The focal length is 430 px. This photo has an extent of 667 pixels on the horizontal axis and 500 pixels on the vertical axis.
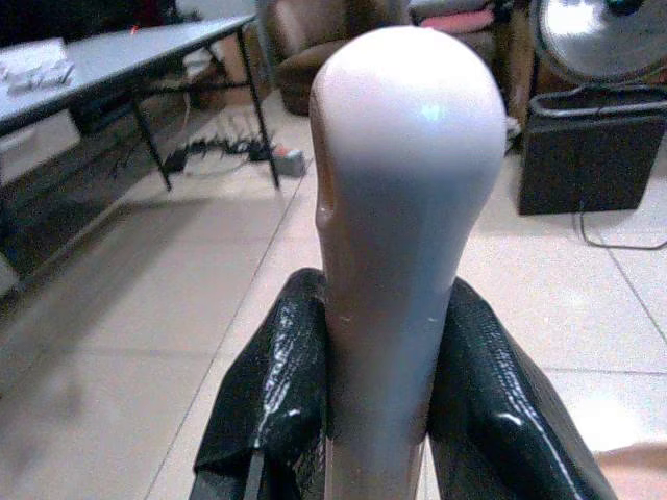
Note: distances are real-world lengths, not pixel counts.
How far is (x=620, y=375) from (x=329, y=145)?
1.020 m

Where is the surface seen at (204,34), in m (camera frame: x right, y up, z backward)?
(-0.360, 0.583, -1.153)

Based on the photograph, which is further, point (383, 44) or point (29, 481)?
point (29, 481)

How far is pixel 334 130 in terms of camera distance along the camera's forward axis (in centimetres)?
6.0

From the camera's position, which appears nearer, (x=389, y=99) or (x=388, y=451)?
(x=389, y=99)

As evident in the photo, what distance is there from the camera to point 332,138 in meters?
0.060

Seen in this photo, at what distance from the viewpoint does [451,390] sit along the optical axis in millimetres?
65

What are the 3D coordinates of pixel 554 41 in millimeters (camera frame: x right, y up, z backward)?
(606, 578, -1176)

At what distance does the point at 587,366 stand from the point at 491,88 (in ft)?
3.259

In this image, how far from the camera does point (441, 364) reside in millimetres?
70

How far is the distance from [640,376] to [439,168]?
40.43 inches

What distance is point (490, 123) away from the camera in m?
0.061

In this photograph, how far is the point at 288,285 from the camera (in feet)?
0.246

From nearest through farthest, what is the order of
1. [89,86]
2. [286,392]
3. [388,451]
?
1. [286,392]
2. [388,451]
3. [89,86]

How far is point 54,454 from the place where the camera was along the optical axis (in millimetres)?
879

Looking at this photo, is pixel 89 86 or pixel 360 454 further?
pixel 89 86

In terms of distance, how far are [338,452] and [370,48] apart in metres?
0.075

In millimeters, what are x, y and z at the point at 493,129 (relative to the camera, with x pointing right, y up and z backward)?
(23, 17, -62)

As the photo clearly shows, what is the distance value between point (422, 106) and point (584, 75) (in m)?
1.383

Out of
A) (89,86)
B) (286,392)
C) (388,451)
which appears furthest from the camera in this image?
(89,86)

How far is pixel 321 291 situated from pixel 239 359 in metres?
0.017

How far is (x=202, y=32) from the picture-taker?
1206 mm

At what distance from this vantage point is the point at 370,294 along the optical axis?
6.2 centimetres
